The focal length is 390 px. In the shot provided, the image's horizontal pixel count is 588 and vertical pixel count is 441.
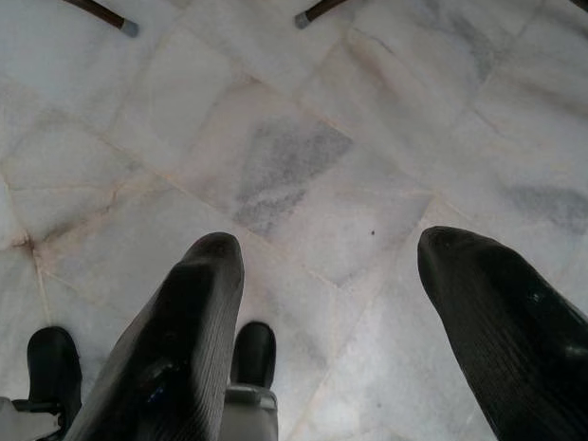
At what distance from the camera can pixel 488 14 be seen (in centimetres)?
81.4

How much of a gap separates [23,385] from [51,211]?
0.955ft

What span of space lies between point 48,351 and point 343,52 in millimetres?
746

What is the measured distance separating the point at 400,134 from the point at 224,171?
343mm

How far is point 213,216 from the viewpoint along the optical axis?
68.4 cm

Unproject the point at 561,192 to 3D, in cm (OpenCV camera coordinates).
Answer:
(52.7, -5.6, 74.9)

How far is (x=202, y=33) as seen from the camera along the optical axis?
0.738m

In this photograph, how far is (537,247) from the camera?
0.722 m

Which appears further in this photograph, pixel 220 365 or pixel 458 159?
pixel 458 159

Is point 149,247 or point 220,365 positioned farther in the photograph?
point 149,247

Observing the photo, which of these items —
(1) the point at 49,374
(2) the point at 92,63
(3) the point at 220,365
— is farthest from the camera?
(2) the point at 92,63

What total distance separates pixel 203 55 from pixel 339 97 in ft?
0.906

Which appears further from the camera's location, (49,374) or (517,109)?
(517,109)

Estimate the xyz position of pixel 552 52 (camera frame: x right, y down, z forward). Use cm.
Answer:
(56.3, -36.6, 82.7)

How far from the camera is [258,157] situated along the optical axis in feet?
2.314

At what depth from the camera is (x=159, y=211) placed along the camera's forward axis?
26.81 inches

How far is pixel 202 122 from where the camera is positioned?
710 mm

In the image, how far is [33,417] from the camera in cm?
51.7

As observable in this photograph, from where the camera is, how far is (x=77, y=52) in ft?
2.353

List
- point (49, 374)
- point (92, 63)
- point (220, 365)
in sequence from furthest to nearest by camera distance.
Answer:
point (92, 63) → point (49, 374) → point (220, 365)

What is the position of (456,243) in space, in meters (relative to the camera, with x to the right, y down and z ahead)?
(0.037, 0.005, 0.087)

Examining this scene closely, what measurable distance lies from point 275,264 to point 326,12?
20.22 inches

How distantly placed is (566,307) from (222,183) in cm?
66.1
